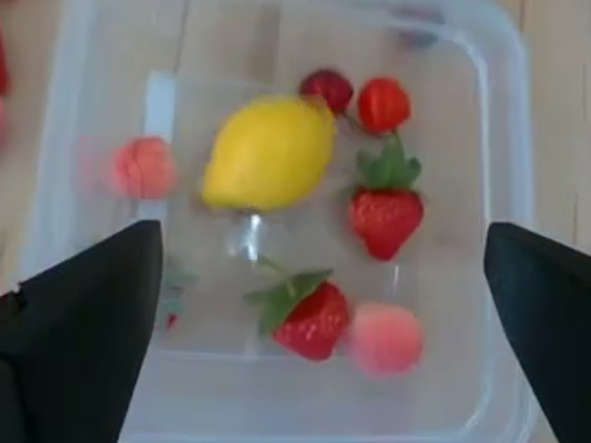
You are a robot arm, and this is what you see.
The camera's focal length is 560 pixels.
From where the picture was taken, the yellow lemon is about 21.7 cm away.
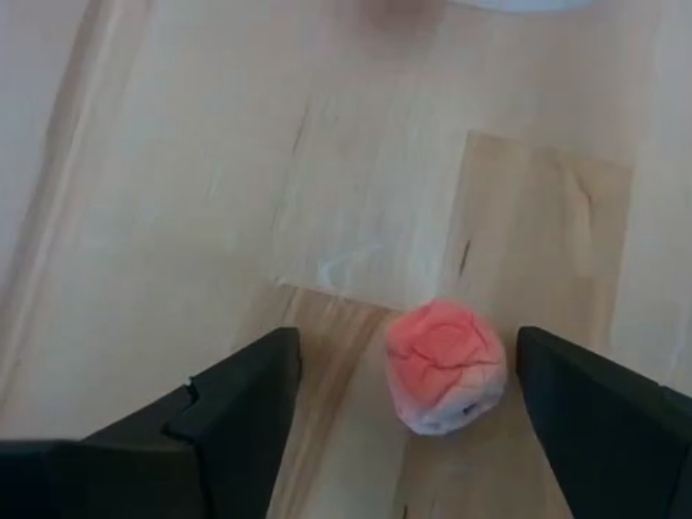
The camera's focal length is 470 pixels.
From where the picture was taken, the pink berry is about 9.0 cm away.
